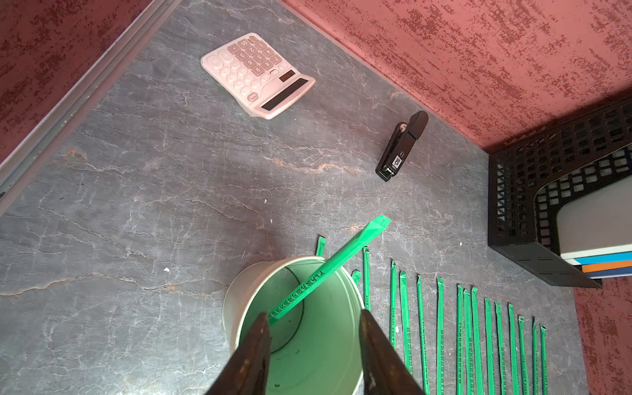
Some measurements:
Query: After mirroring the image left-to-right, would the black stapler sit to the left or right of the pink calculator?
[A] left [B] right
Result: [A] left
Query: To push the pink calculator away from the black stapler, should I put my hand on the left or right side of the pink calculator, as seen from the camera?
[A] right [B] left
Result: [A] right
